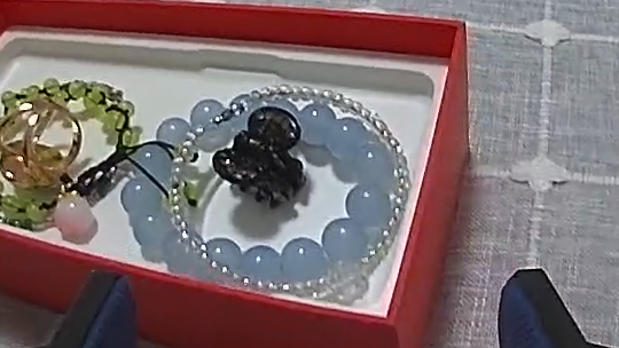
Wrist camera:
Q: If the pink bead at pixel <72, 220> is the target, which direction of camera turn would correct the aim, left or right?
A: left
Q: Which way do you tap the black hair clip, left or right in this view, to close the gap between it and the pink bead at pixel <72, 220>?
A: left
